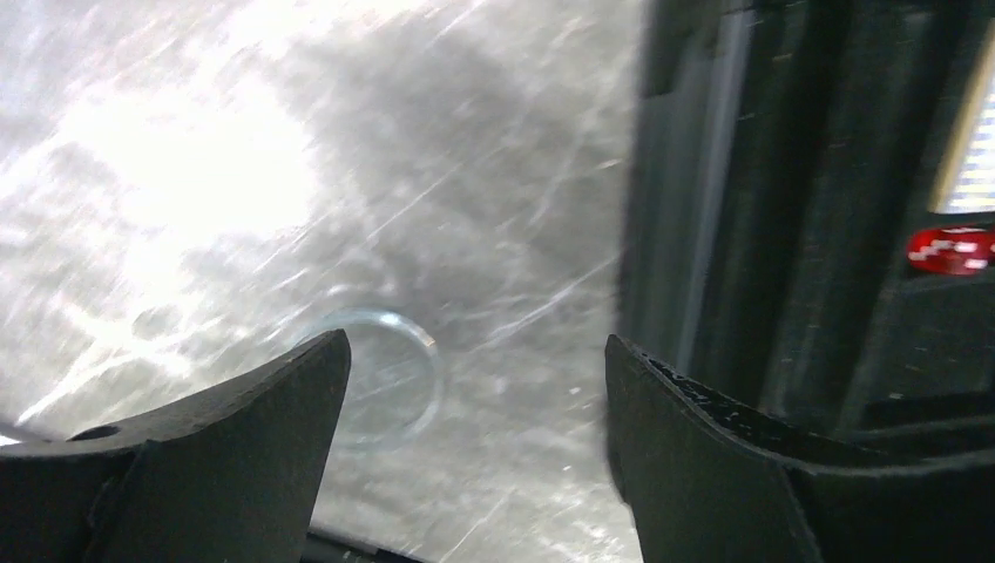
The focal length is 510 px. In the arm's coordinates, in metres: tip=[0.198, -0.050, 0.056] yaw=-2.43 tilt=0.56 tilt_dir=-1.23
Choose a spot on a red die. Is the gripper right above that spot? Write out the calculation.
Red die: at (948, 251)
Going straight down, the gripper lands at: (452, 284)
Error right in the picture ~ 0.194 m
Error up in the picture ~ 0.012 m
Picture right, in the arm's axes = (cos(yaw), sin(yaw)) = (cos(-2.43), sin(-2.43)) = (-0.757, -0.653)
Picture up, in the arm's axes = (-sin(yaw), cos(yaw)) = (0.653, -0.757)
Move = error right * picture right + error up * picture up = 0.194 * (-0.757, -0.653) + 0.012 * (0.653, -0.757) = (-0.139, -0.136) m
Goal = tip + move = (0.198, -0.050) + (-0.139, -0.136) = (0.059, -0.186) m
Length of the move = sqrt((-0.139)**2 + (-0.136)**2) = 0.194 m
Lined up (within 0.02 m)? 0.194 >= 0.02, so no
